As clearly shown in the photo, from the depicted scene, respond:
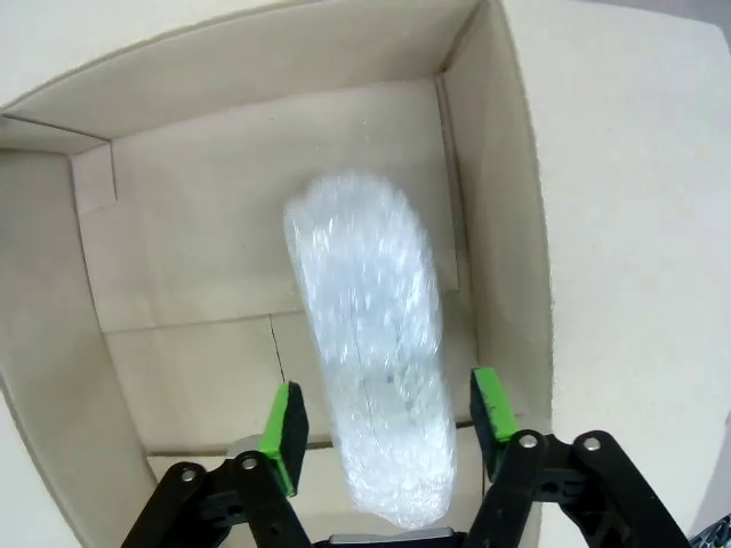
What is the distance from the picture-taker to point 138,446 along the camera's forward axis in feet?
0.841

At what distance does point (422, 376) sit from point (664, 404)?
11.4cm

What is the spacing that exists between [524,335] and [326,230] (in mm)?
92

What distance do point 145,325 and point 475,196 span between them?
216 mm

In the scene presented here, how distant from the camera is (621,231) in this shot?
0.129 meters

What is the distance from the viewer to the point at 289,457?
11.4cm

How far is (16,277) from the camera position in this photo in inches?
6.58

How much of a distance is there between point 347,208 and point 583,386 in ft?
0.371

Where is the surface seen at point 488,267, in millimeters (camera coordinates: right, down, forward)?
(62, -5, 201)

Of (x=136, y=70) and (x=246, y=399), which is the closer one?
(x=136, y=70)

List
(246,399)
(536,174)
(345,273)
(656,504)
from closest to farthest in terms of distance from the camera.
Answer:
1. (656,504)
2. (536,174)
3. (345,273)
4. (246,399)

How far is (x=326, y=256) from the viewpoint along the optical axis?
0.153 m

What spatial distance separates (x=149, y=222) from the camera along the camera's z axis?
0.231 m

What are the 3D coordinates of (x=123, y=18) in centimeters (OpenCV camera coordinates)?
(-8.9, -9.6, 11.2)

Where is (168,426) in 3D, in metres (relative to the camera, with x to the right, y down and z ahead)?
(-0.139, 0.106, 0.259)

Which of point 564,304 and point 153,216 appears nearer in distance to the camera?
point 564,304

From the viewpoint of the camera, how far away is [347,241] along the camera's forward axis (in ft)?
0.496

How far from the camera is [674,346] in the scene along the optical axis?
0.138 m

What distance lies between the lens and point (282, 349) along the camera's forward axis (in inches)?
9.71

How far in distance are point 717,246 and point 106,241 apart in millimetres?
335

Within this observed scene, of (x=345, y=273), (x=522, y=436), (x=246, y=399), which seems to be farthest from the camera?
(x=246, y=399)

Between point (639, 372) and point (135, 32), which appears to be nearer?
point (135, 32)

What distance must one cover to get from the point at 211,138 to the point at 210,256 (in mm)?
70
